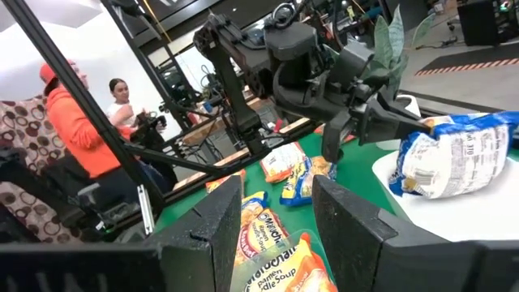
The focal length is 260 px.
Question: Along the approach axis only, how far from the fingertips to the packet located at <296, 194>? I need it in centimetres.
Answer: 33.2 cm

Question: Camera view: the packet located at <296, 194> left or right of the gripper?
Answer: right

